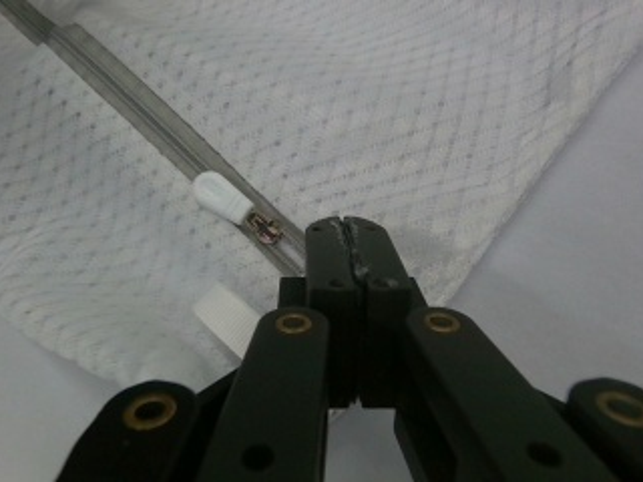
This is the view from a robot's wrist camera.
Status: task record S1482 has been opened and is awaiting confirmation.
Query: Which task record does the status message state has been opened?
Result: Task record S1482
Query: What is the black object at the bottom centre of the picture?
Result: A robotic gripper
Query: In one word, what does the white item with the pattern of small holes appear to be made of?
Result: Fabric
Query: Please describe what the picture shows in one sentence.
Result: A black gripper with closed jaws is positioned over a white mesh fabric item with a grey zipper and a white pull tab, lying on a pale surface.
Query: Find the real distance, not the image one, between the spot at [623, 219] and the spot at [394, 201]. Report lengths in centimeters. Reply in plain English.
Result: Straight-line distance, the spot at [623, 219] to the spot at [394, 201]: 6.0 cm.
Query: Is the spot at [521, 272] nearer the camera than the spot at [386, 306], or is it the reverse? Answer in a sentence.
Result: In the comparison between the spot at [521, 272] and the spot at [386, 306], the closer to the camera is the spot at [386, 306].
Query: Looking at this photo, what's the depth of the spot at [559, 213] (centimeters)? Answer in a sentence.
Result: The depth of the spot at [559, 213] is 11.9 cm.
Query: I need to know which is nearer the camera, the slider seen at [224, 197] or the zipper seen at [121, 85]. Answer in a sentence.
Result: Comparing the slider seen at [224, 197] with the zipper seen at [121, 85], the nearer to the camera is the slider.
